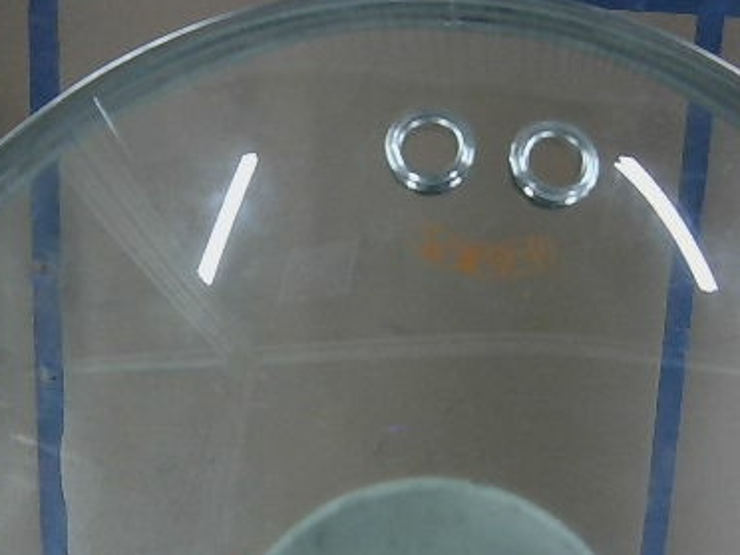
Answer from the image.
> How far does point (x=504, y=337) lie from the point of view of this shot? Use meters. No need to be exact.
0.33 meters
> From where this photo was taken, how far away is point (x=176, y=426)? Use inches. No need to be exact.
13 inches
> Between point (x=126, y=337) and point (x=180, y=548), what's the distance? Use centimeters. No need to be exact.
9 centimeters
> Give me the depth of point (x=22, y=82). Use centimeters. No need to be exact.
32 centimeters
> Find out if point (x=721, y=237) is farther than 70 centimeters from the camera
No
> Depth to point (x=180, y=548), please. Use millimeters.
335 millimeters
